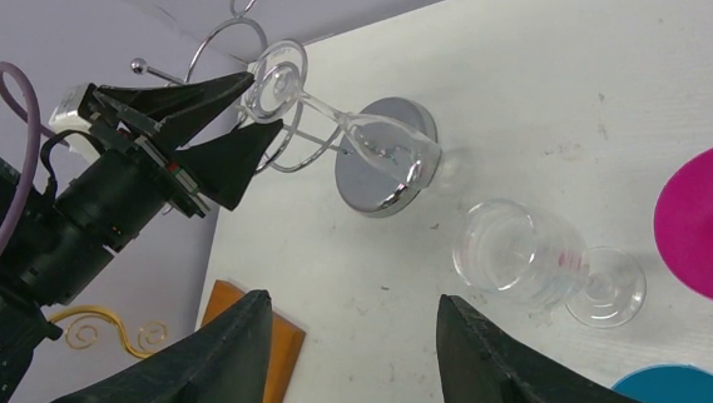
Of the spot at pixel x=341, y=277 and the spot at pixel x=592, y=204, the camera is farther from the spot at pixel x=341, y=277.
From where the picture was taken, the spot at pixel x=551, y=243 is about 0.319 m away.
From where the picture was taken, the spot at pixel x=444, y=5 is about 0.667 m away.
